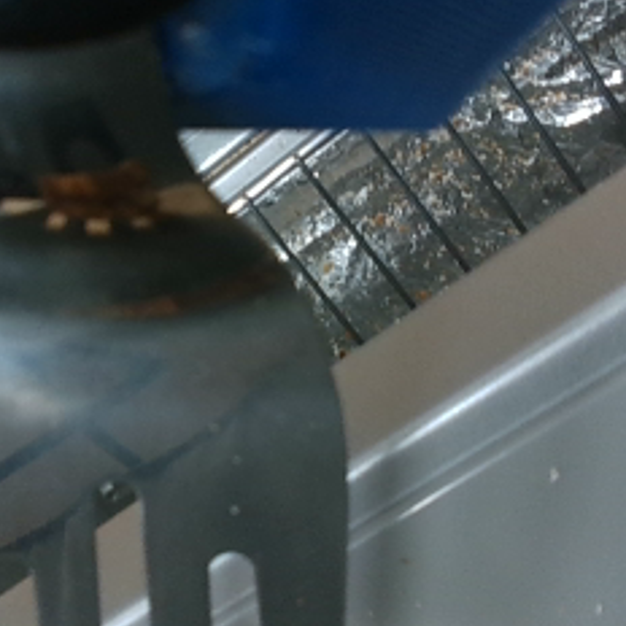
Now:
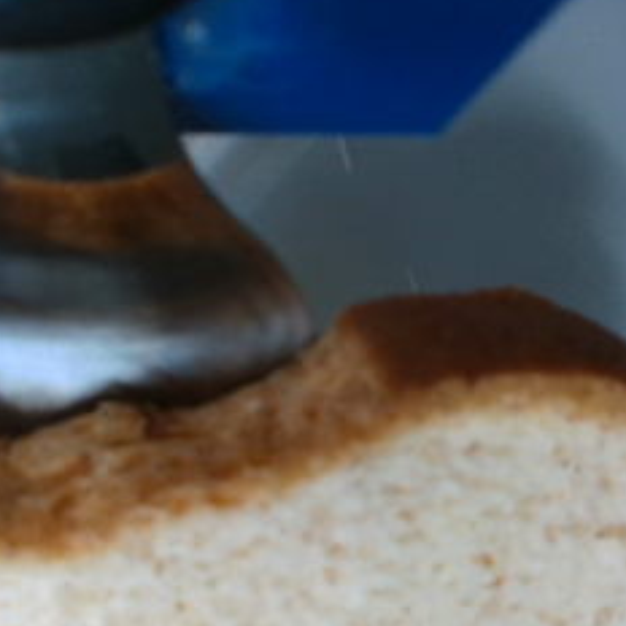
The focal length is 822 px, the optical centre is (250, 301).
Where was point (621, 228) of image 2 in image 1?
out of view
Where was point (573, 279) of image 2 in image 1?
out of view
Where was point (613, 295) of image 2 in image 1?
out of view
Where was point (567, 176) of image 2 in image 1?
out of view
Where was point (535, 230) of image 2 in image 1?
out of view
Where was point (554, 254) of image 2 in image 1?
out of view
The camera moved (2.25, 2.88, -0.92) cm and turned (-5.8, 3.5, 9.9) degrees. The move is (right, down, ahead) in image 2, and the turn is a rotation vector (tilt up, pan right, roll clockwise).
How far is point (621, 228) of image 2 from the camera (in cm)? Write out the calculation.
Match in image 1: out of view, so can't triangulate
Depth by eye ≈ 14.4 cm
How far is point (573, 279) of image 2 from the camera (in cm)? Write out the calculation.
Match in image 1: out of view, so can't triangulate
Depth by eye ≈ 14.8 cm
